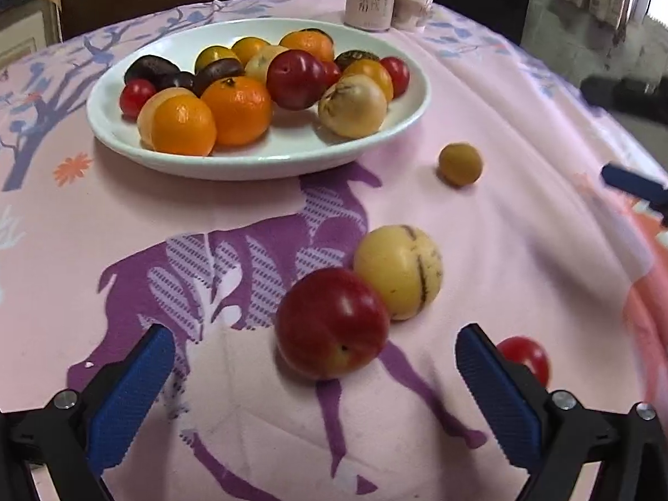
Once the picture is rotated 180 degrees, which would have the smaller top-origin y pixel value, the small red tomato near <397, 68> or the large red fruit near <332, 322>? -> the large red fruit
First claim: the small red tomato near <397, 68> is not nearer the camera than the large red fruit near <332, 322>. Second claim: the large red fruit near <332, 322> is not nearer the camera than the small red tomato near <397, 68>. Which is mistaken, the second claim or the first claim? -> the second claim
